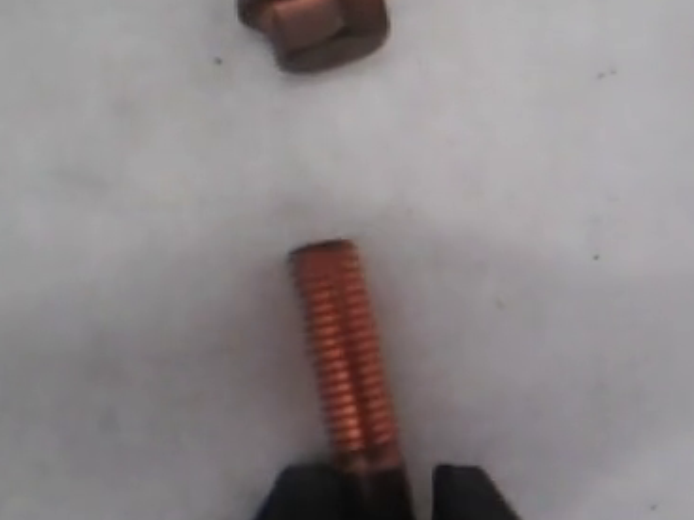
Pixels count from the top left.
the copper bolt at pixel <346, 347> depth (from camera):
4.2 inches
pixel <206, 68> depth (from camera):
4.3 inches
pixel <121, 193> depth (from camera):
4.2 inches
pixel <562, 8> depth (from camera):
4.9 inches
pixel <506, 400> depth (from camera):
4.8 inches
